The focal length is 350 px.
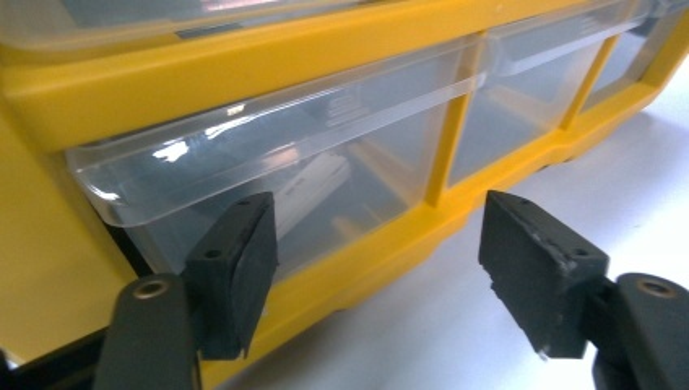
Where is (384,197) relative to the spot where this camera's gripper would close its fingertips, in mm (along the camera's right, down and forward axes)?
(7, -6, 35)

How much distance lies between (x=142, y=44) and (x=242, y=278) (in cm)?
4.8

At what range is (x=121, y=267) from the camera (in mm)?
64

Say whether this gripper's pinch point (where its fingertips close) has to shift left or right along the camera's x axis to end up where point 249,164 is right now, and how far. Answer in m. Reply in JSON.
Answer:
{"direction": "left", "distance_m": 0.032}

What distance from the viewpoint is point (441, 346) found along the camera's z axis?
0.146m

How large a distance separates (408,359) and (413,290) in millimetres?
32

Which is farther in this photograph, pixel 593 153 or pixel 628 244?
pixel 593 153

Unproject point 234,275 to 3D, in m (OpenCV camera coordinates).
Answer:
(-0.021, 0.015, 0.066)

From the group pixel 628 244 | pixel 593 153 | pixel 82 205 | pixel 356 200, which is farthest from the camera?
pixel 593 153

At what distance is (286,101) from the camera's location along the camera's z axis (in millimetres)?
85

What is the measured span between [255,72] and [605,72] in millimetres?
249

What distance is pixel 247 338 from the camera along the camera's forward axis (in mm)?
75

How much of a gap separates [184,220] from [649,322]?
89mm

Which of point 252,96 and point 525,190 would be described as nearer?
point 252,96

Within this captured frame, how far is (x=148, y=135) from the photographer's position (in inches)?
2.74

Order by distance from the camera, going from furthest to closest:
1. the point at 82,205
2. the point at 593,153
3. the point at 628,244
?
1. the point at 593,153
2. the point at 628,244
3. the point at 82,205

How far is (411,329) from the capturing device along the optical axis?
0.495 feet

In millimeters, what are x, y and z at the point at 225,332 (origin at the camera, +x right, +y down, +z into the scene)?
(-23, 26, 67)

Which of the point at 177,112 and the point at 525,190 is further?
the point at 525,190

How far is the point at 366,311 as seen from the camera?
0.156 metres

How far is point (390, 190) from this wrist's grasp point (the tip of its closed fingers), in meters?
0.038

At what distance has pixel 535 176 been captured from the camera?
0.227 meters

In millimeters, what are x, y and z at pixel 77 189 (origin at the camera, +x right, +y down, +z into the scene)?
(-49, -1, 64)

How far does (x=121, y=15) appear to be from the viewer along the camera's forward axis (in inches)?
2.39

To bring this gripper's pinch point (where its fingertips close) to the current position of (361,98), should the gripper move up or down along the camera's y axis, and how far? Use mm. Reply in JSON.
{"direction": "up", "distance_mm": 34}

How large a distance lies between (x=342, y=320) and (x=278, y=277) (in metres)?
0.037

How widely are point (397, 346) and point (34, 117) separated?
0.137m
